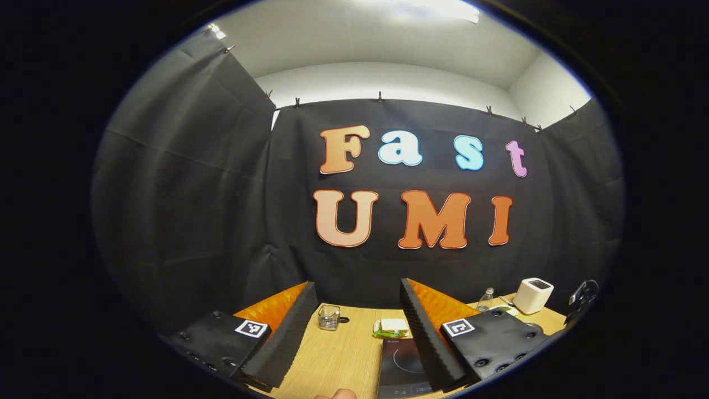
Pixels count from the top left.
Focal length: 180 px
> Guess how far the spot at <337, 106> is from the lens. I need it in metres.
0.981 metres.
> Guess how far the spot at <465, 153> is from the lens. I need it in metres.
0.790 metres.
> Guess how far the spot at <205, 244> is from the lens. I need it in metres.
0.452 metres.
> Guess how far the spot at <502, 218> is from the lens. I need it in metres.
0.713 metres.
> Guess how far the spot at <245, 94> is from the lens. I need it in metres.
0.620 metres.
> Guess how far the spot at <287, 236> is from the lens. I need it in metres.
0.890 metres.
